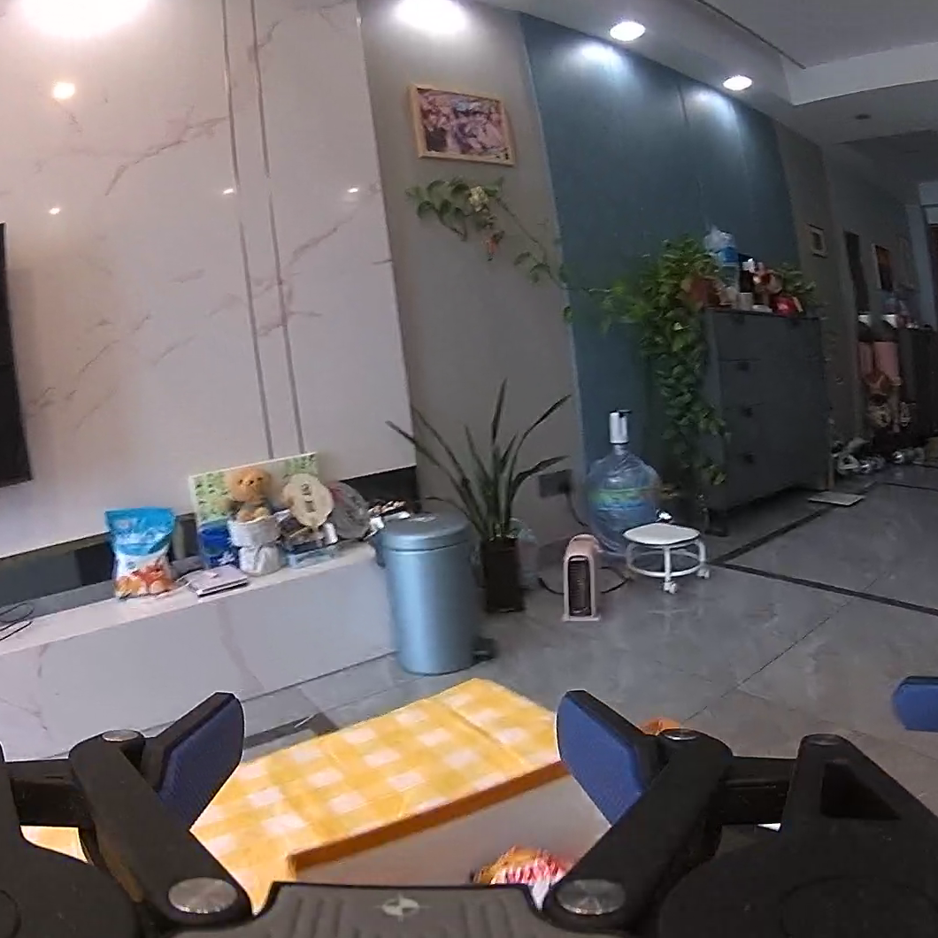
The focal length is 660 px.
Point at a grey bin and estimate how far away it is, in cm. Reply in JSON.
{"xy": [427, 552], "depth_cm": 169.0}
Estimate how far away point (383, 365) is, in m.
2.04
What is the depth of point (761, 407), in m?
2.57
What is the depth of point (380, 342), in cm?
202.0
